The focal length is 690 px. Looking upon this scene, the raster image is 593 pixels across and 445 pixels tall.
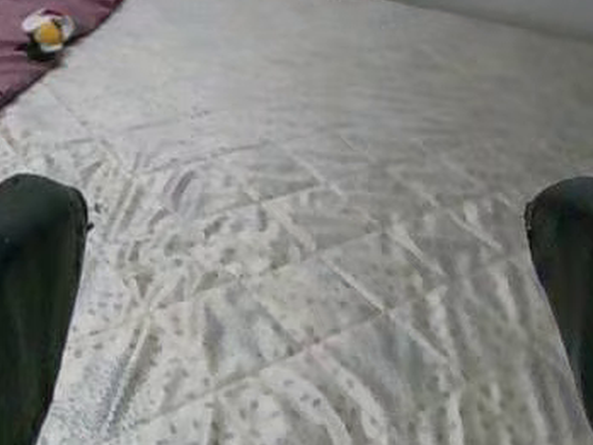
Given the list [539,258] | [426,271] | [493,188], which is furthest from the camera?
[493,188]

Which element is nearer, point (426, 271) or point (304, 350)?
point (304, 350)

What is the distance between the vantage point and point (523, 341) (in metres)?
0.679

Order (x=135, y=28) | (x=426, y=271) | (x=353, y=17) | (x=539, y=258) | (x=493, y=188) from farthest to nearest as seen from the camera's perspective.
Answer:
(x=353, y=17) > (x=135, y=28) > (x=493, y=188) > (x=426, y=271) > (x=539, y=258)

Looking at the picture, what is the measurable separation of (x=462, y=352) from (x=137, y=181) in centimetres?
38.1

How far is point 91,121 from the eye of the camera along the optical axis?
0.843m

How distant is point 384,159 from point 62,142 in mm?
398

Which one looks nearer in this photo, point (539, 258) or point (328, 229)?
point (539, 258)

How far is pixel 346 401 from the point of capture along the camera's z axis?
0.581 metres

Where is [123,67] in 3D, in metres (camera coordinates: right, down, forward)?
(-0.247, -0.221, 0.965)

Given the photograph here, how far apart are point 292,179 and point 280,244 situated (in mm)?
120

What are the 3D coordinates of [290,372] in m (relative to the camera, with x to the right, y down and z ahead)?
(-0.006, 0.123, 0.593)

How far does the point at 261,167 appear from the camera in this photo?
82.9 cm

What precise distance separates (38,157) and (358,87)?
0.494 metres

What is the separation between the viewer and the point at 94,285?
62.8cm

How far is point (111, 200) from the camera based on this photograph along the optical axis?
72.9cm

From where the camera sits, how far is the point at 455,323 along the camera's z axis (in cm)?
68.1

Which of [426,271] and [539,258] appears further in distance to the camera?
[426,271]

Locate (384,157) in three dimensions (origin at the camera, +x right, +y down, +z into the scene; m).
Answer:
(0.111, -0.084, 0.900)

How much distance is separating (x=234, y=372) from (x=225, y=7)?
0.814 m

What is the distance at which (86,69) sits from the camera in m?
0.947

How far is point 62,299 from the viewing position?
3.62 inches

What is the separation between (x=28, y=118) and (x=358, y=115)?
0.442m
